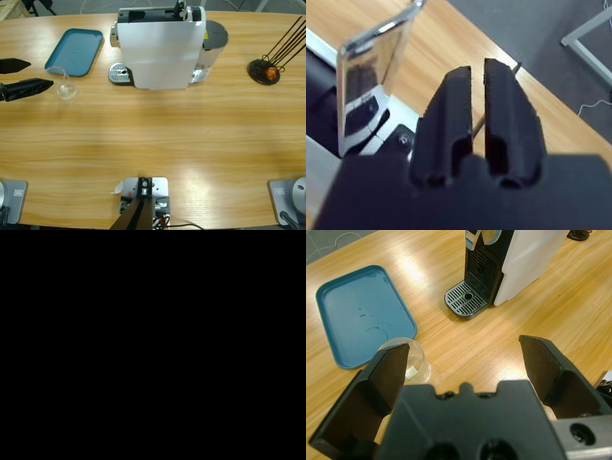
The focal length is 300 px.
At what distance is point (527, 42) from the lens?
68.13 inches

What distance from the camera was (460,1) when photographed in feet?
5.27

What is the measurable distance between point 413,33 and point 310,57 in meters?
0.32

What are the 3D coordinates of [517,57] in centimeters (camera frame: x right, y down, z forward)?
(32.9, -31.7, 166.4)

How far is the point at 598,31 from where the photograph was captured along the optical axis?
208.6 centimetres

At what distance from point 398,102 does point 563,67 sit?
1714 millimetres

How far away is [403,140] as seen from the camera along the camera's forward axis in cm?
23.9

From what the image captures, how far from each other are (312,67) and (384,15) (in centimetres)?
31.9

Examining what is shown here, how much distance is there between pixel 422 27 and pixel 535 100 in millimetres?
262

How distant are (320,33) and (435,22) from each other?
0.653 feet

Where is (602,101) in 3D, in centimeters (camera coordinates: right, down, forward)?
(89.2, -8.5, 186.4)

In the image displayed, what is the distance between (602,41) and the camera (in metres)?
2.07

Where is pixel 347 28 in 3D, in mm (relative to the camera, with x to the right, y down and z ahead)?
(-177, -138, 482)

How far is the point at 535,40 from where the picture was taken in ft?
5.81

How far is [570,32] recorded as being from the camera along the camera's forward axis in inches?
76.52

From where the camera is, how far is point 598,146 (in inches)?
25.30

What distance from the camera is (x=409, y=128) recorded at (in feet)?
0.81
